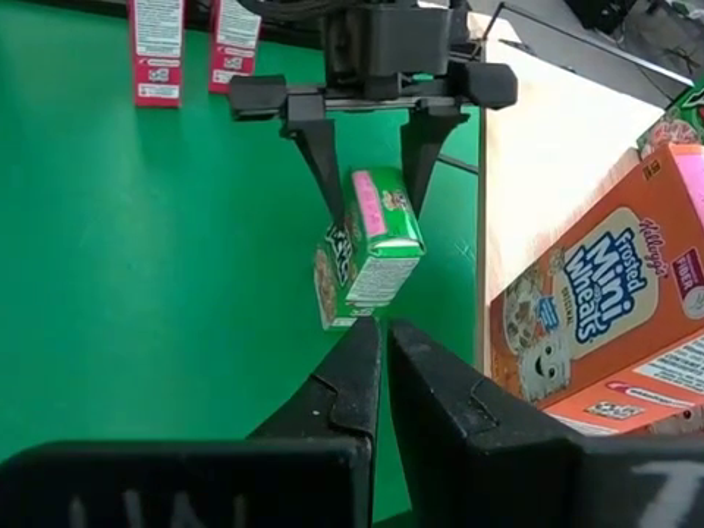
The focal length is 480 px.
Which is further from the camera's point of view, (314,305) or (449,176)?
(449,176)

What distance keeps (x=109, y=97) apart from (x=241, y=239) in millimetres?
203

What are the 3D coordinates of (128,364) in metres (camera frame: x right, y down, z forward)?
(-0.155, 0.070, 0.327)

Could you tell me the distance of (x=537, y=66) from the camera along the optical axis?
43.7 cm

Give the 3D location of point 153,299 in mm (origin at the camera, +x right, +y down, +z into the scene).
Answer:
(-150, 27, 357)

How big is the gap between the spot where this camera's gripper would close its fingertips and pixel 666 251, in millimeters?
106

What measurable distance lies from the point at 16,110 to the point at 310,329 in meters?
0.33

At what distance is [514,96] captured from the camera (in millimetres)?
308

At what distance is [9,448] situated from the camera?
280mm

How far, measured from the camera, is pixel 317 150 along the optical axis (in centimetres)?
29.2

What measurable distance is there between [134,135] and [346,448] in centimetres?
47.0

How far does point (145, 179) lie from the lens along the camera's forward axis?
41.6 cm

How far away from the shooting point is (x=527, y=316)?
22.1cm

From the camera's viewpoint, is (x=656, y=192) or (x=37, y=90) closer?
(x=656, y=192)

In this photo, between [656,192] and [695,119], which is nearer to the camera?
[656,192]

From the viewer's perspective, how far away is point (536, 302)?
21.6 cm

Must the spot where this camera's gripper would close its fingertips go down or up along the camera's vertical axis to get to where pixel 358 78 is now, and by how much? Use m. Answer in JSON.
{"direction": "up", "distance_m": 0.128}

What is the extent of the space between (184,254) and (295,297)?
0.10 meters

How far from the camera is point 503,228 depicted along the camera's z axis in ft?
0.98

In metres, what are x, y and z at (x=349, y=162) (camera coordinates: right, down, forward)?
(-0.002, -0.109, 0.508)

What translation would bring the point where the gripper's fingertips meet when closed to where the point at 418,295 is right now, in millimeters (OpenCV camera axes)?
(52, 11, 329)

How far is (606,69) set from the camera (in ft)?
9.37

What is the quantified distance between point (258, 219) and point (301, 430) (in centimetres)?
38.3

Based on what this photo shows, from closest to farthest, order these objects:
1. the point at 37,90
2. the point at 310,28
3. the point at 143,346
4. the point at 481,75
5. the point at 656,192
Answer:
the point at 656,192 → the point at 481,75 → the point at 143,346 → the point at 37,90 → the point at 310,28

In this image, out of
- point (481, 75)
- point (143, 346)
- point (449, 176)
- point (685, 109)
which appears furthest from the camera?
point (449, 176)

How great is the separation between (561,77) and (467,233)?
17.1cm

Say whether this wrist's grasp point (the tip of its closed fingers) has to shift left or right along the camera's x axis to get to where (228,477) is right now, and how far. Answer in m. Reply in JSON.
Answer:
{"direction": "left", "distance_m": 0.018}
